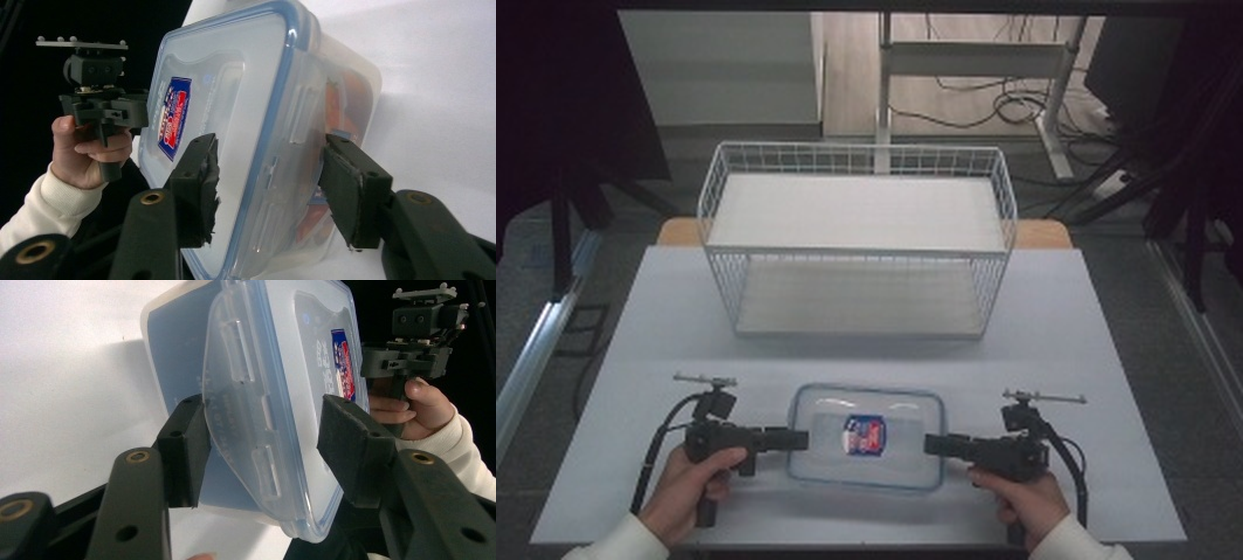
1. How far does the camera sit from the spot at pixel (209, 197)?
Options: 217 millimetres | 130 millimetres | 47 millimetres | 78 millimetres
78 millimetres
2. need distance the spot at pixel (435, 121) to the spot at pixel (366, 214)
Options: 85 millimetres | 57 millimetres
85 millimetres
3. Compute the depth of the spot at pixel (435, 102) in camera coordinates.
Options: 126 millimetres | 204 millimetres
126 millimetres
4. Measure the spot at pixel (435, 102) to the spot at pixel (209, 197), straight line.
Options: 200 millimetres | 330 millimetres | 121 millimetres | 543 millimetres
121 millimetres
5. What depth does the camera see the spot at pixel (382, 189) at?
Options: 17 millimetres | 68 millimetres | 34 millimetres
68 millimetres
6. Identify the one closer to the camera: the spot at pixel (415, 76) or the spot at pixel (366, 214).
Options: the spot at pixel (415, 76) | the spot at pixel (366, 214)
the spot at pixel (366, 214)
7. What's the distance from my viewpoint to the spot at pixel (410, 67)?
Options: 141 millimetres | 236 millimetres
141 millimetres
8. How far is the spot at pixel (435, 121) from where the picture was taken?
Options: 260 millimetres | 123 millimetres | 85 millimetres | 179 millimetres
123 millimetres
